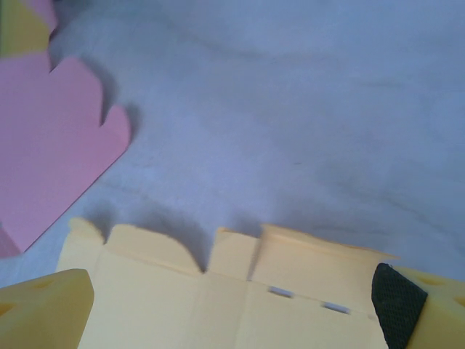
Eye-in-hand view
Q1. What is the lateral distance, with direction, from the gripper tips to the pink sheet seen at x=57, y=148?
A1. Left: 0.187 m.

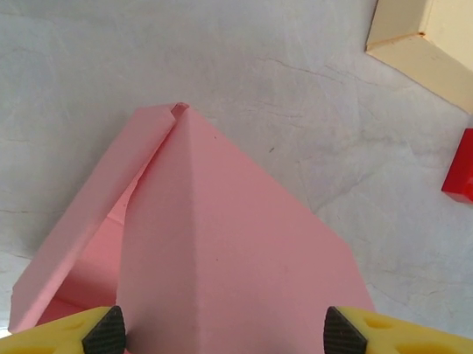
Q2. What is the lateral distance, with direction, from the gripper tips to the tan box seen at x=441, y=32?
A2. Right: 0.140 m.

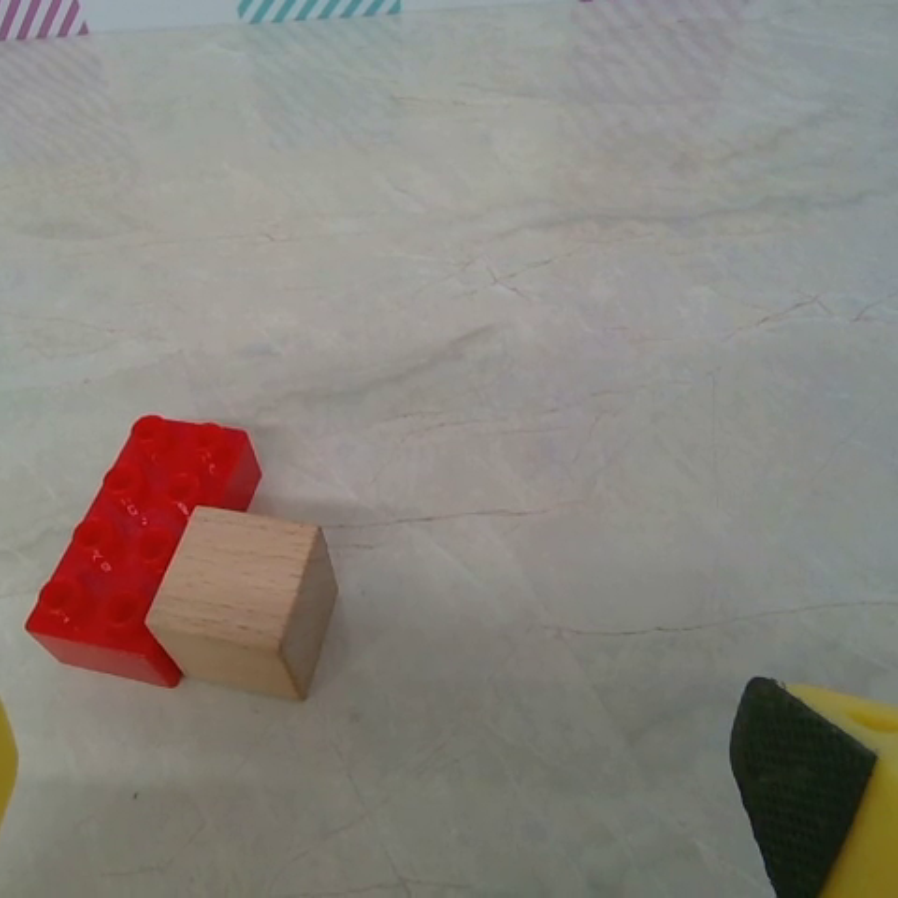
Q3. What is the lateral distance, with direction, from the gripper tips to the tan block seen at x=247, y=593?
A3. Left: 0.026 m.

